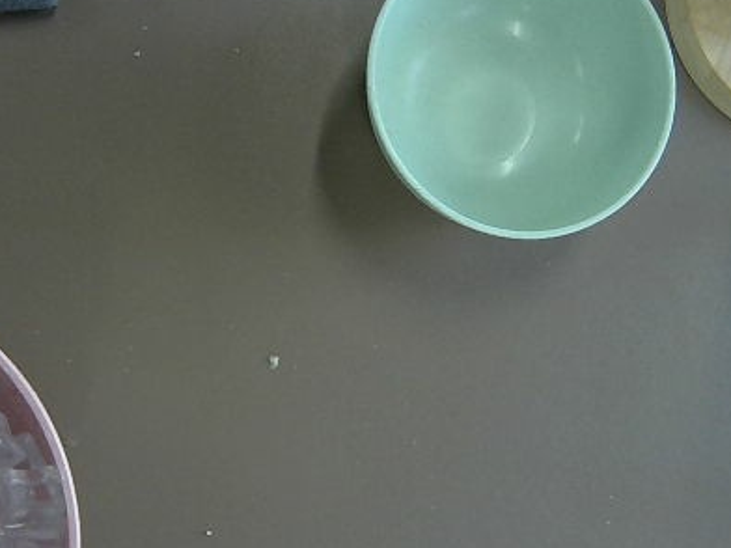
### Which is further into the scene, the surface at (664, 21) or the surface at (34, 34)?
the surface at (664, 21)

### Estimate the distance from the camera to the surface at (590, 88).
about 407 mm

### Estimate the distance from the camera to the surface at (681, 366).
about 439 mm

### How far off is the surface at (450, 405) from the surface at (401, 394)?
about 24 mm

